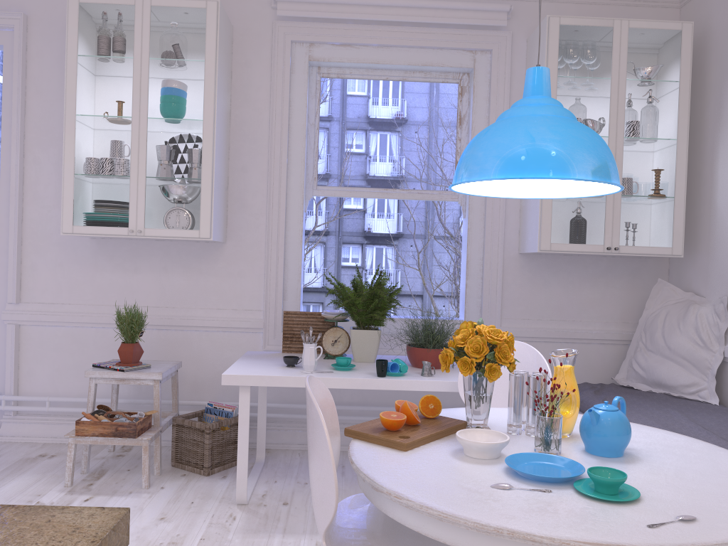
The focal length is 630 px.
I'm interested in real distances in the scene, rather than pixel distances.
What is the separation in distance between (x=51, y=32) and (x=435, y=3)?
2.31 metres

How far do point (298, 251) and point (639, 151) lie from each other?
205 centimetres

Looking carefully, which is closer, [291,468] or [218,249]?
[291,468]

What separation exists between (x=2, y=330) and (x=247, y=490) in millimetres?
2044

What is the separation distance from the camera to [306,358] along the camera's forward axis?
2991 mm

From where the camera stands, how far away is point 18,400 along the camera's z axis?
12.4 feet

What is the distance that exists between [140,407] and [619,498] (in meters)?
3.13

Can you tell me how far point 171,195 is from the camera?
3.44 metres

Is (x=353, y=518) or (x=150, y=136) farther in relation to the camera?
(x=150, y=136)

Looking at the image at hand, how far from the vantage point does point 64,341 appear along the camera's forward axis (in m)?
3.83

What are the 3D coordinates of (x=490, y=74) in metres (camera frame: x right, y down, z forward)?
(0.78, -1.22, 3.89)

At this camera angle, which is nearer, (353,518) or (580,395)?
(353,518)

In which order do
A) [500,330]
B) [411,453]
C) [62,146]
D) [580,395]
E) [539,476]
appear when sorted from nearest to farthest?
[539,476]
[411,453]
[500,330]
[580,395]
[62,146]

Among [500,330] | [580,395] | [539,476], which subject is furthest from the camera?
[580,395]

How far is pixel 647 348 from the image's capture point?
11.9 ft

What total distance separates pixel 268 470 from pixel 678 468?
2.27m

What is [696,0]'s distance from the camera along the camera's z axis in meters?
3.71

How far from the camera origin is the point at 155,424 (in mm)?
3279

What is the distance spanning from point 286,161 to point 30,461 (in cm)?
221

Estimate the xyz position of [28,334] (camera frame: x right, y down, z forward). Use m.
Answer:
(-2.03, 0.37, 3.82)

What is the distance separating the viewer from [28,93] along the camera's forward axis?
379 centimetres

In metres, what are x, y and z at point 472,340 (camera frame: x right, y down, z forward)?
(0.33, 0.21, 1.94)

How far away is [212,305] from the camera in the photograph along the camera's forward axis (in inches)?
151
